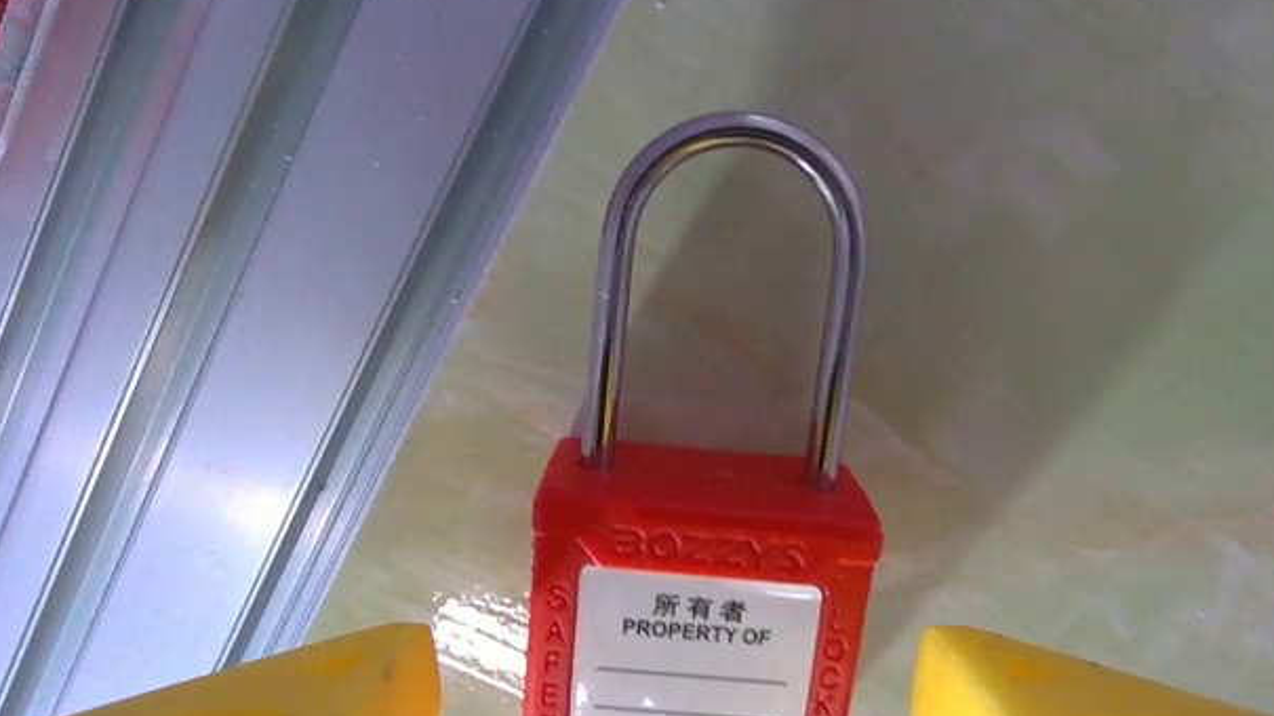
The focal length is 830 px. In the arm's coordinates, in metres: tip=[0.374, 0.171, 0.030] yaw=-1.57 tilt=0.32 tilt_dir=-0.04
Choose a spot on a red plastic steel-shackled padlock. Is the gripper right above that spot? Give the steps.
Red plastic steel-shackled padlock: pixel (708, 632)
Spot straight below the gripper: (674, 613)
Error right in the image ≈ 0.004 m
Error up in the image ≈ 0.000 m
Image right, in the arm's axes = (cos(yaw), sin(yaw)) = (cos(-1.57), sin(-1.57)) = (0.001, -1.000)
Image up, in the arm's axes = (-sin(yaw), cos(yaw)) = (1.000, 0.001)
Move = error right × image right + error up × image up = 0.004 × (0.001, -1.000) + 0.000 × (1.000, 0.001) = (0.000, -0.004) m
New position = tip + move = (0.374, 0.171) + (0.000, -0.004) = (0.374, 0.167) m
Length of the move = √(0.000² + (-0.004)²) = 0.004 m
Lined up (within 0.02 m)? 0.004 < 0.02, so yes
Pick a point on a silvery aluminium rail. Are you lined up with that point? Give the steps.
Silvery aluminium rail: pixel (266, 274)
Spot straight below the gripper: (674, 613)
Error right in the image ≈ -0.059 m
Error up in the image ≈ 0.036 m
Image right, in the arm's axes = (cos(yaw), sin(yaw)) = (cos(-1.57), sin(-1.57)) = (0.001, -1.000)
Image up, in the arm's axes = (-sin(yaw), cos(yaw)) = (1.000, 0.001)
Move = error right × image right + error up × image up = -0.059 × (0.001, -1.000) + 0.036 × (1.000, 0.001) = (0.036, 0.059) m
New position = tip + move = (0.374, 0.171) + (0.036, 0.059) = (0.410, 0.230) m
Length of the move = √(0.036² + 0.059²) = 0.069 m
Lined up (within 0.02 m)? 0.069 ≥ 0.02, so no
